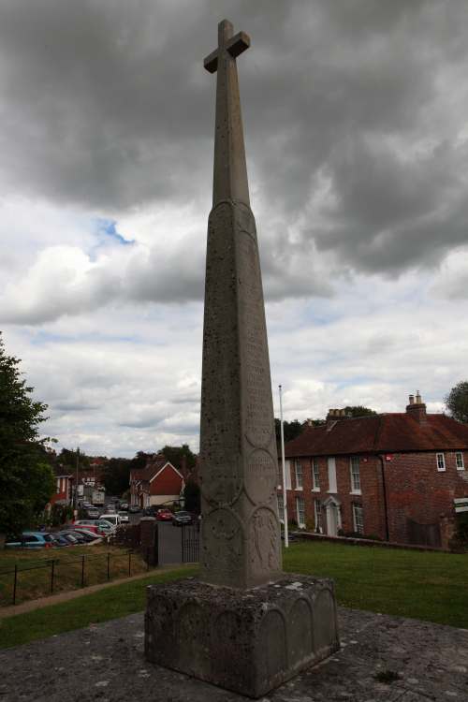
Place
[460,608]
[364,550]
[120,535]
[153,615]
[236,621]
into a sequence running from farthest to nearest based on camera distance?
[120,535] > [364,550] > [460,608] > [153,615] > [236,621]

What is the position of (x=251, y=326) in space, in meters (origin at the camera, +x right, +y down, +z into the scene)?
(0.19, -0.28, 5.30)

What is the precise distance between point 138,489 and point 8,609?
68280 millimetres

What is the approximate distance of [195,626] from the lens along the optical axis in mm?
4371

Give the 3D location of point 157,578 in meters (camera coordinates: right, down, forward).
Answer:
(-2.13, 6.35, 13.17)

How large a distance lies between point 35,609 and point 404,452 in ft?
68.1

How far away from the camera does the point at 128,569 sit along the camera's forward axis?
58.3ft

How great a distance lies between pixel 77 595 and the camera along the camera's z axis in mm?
13562

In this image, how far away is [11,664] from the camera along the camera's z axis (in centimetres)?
489

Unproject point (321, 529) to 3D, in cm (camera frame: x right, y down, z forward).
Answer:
(557, 1135, 3006)

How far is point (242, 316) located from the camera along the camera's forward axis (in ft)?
17.1

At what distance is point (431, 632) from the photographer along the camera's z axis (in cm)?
554

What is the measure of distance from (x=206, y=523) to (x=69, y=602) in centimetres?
832

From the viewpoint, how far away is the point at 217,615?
4.19m

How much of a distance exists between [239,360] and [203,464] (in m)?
1.19

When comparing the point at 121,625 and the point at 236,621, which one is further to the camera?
the point at 121,625

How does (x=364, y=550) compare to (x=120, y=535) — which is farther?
(x=120, y=535)

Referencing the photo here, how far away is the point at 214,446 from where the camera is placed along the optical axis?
5.03m

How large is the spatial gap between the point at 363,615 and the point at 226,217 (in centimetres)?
552

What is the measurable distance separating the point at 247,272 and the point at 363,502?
2426 centimetres

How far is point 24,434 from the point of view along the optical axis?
17.1m

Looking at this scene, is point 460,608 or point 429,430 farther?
point 429,430

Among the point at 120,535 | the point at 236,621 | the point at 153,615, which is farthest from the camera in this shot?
the point at 120,535
